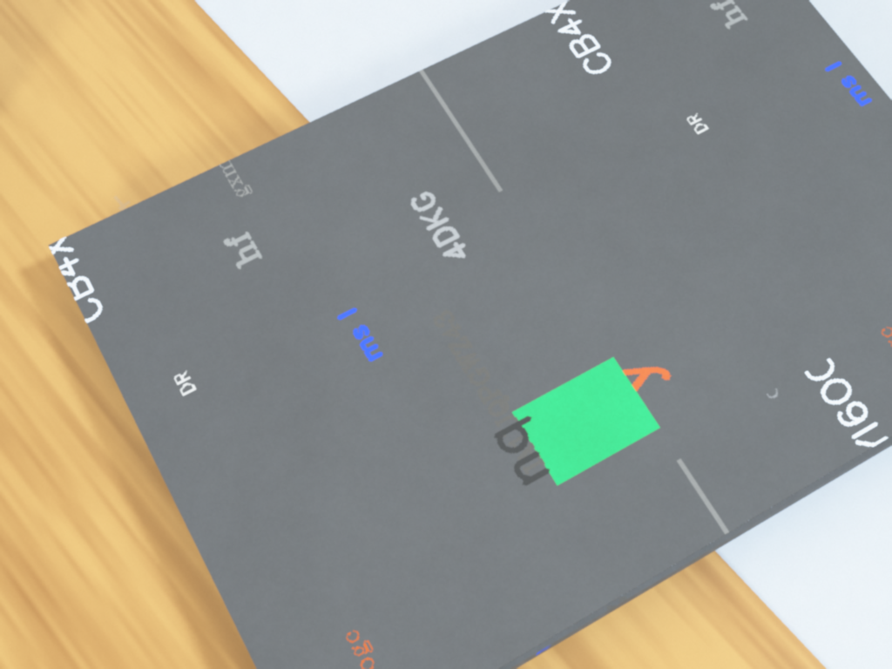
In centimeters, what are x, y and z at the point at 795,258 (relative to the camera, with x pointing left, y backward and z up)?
(-7.2, -24.4, 1.6)

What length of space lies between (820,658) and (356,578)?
89 mm

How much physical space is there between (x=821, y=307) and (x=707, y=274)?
0.078ft

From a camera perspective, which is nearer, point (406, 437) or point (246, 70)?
point (406, 437)

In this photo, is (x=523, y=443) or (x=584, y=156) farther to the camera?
(x=584, y=156)

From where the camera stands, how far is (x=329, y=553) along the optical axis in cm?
22.0

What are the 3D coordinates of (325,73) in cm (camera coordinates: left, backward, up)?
(2.8, -27.2, 6.0)

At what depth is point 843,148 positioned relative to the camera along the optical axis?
25.4 centimetres

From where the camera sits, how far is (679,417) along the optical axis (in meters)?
0.230

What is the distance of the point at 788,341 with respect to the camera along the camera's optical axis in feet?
0.776

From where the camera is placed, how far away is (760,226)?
0.808ft

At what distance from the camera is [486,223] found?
246 mm

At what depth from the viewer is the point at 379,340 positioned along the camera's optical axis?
0.236 m

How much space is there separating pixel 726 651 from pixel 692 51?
0.129 m

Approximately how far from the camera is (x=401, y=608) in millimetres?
216

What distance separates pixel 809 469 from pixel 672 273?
0.048 meters

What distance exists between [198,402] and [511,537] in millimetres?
66

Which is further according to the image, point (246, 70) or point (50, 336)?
point (246, 70)

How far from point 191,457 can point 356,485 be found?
3.2cm

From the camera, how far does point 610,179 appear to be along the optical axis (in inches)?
9.85

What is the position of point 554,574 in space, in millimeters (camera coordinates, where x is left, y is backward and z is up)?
(-20, -219, -45)
